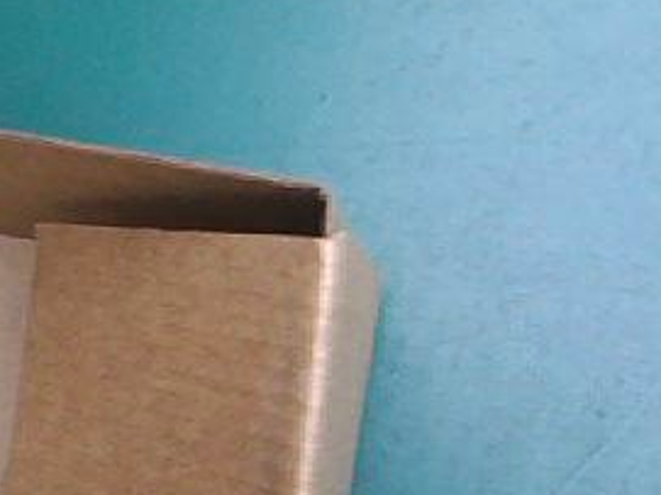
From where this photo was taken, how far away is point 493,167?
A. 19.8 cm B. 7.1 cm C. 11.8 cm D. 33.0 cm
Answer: D
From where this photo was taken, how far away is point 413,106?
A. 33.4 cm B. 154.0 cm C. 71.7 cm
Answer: A
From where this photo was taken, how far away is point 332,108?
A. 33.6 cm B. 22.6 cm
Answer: A
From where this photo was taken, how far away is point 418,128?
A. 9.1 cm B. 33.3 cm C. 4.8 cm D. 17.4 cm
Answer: B
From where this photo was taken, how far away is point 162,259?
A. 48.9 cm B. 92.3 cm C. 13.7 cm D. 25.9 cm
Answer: D
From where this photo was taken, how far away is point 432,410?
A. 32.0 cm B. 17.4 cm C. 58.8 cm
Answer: A
